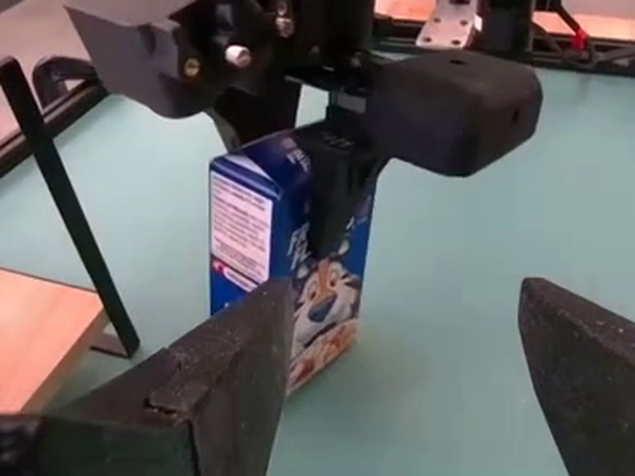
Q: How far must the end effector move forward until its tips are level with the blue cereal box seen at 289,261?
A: 11.6 cm.
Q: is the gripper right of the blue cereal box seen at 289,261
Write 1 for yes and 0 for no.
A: 1
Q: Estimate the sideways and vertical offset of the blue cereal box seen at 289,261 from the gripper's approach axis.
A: Left: 3.9 cm, down: 4.7 cm.
